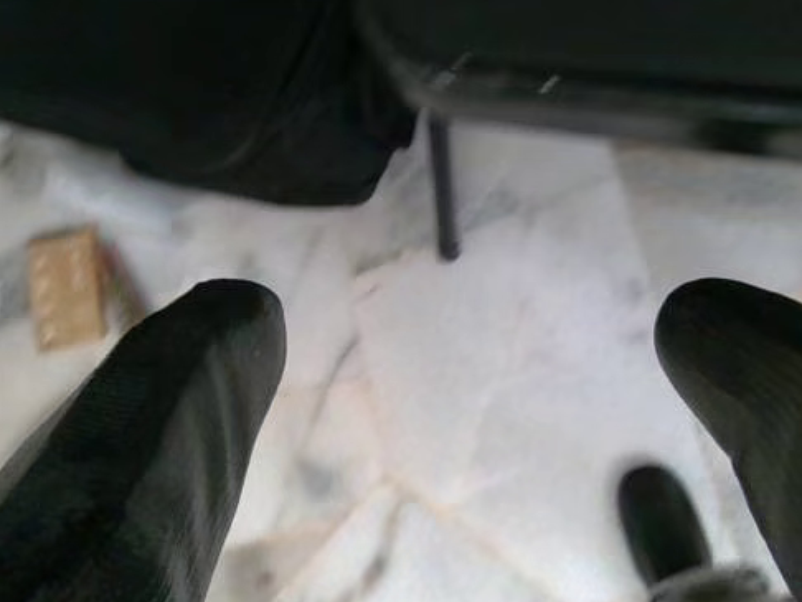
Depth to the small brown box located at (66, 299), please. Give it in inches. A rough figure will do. 32 inches
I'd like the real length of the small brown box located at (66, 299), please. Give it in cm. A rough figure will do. 14 centimeters
